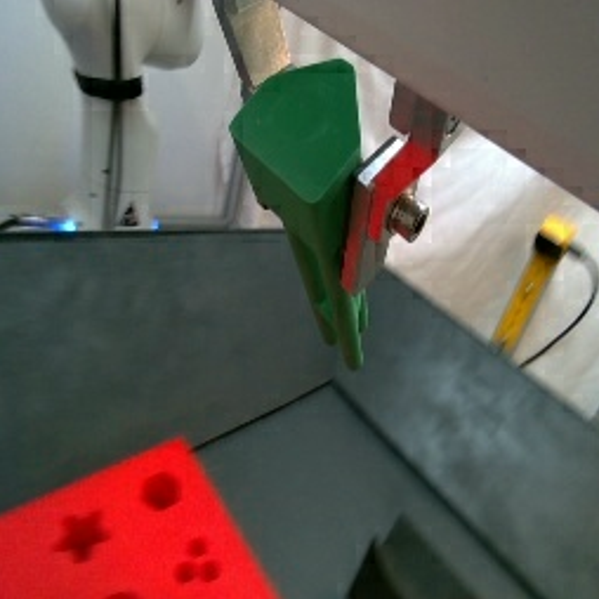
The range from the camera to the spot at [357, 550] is 0.44 m.
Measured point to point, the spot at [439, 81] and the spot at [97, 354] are 0.41 m apart.
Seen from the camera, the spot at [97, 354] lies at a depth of 0.39 m.
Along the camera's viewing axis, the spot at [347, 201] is 0.12 m out.
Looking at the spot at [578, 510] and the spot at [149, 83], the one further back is the spot at [149, 83].
